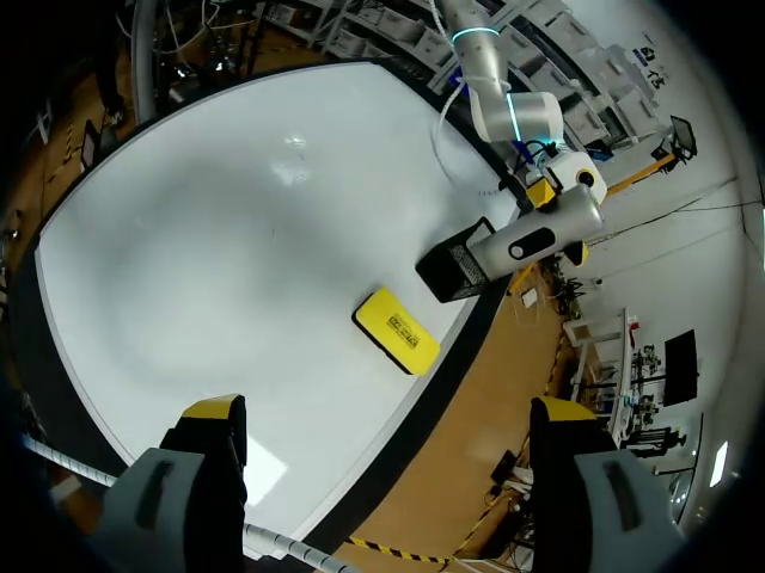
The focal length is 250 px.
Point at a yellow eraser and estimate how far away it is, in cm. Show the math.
Location: (384, 319)
Edge pixels: (383, 349), (414, 318)
Size in the image = √((414 − 383)² + (349 − 318)²) = 44 px
True size ≈ 5.2 cm
Distance from the camera = focal length × true size / size in the image = 250 × 5.2 / 44 = 29.5 cm
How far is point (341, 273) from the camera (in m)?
0.300
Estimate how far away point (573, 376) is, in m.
2.005
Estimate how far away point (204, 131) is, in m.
0.246
